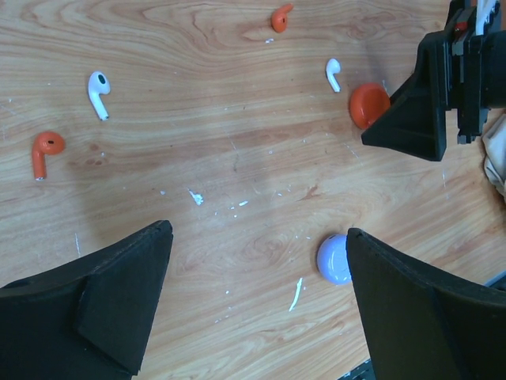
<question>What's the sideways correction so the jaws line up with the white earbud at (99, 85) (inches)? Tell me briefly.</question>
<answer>Around 4.5 inches left.</answer>
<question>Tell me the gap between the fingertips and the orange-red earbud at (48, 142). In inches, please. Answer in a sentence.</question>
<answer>It measures 6.1 inches.</answer>
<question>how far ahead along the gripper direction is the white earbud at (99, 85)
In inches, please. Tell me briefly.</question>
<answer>4.4 inches in the pointing direction.</answer>
